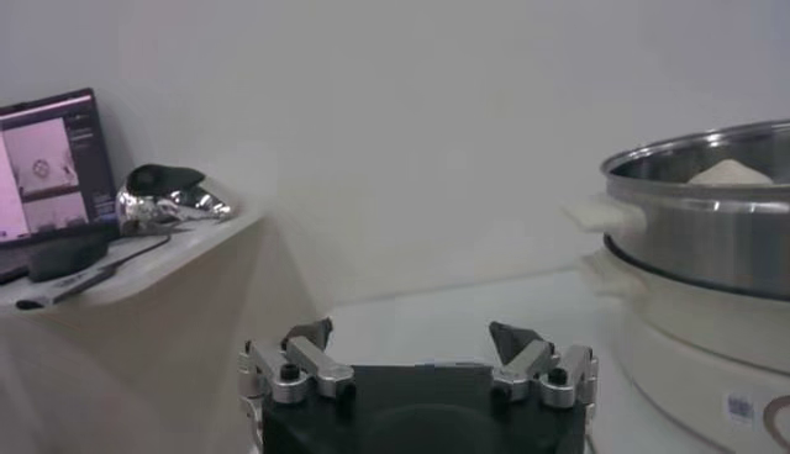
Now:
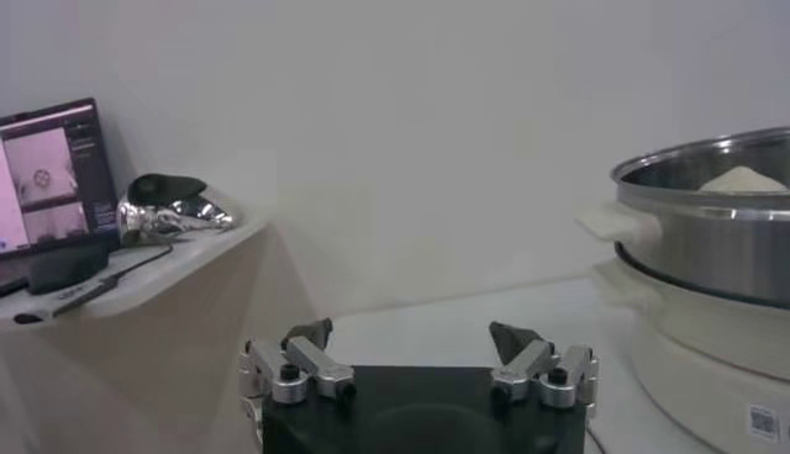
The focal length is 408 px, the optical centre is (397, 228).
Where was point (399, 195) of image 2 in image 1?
[395, 187]
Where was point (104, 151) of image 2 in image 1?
[102, 141]
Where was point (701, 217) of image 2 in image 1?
[685, 209]
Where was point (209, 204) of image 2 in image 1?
[207, 194]
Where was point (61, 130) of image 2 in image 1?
[59, 120]
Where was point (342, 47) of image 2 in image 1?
[339, 39]
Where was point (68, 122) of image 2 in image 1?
[67, 113]
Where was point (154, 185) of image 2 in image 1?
[153, 176]
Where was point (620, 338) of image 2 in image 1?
[610, 328]
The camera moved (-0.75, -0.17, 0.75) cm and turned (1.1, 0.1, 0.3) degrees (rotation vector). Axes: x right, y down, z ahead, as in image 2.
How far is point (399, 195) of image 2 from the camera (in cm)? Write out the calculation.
Match in image 1: (395, 187)
Lens distortion: small
Without the rotation = (395, 187) rotated by (-1.1, -0.1, -0.3) degrees = (394, 195)
Parallax in x = 394 - 399 = -5 px, too small to triangulate
Depth by eye ≈ 67.1 cm
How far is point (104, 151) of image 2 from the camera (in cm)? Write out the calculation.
Match in image 1: (102, 141)
Lens distortion: small
Without the rotation = (102, 141) rotated by (-1.1, -0.1, -0.3) degrees = (102, 151)
Parallax in x = 102 - 104 = -2 px, too small to triangulate
Depth by eye ≈ 66.6 cm
